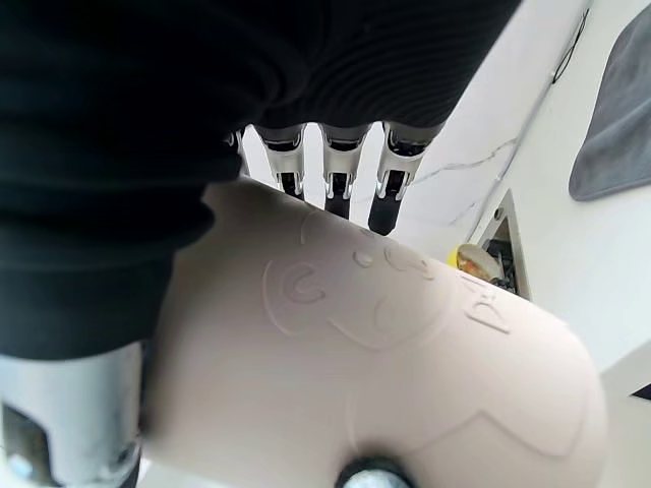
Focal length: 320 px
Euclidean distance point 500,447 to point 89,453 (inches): 4
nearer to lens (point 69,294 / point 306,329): point 69,294
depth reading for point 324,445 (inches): 3
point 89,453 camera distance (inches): 3
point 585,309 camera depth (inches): 13
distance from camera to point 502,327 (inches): 4
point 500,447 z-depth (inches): 3
